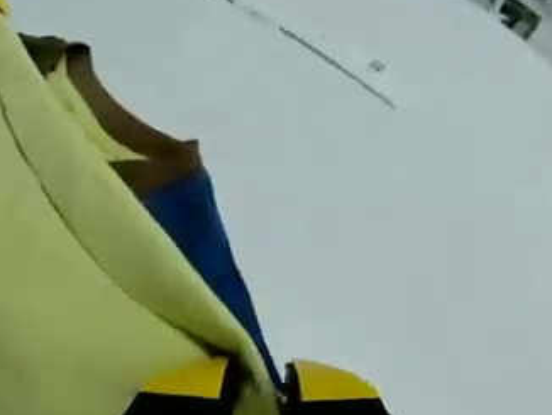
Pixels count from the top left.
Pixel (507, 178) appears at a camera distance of 0.240 m.
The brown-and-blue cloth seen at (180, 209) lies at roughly 0.148 m from the camera.
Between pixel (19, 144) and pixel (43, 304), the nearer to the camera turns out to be pixel (43, 304).
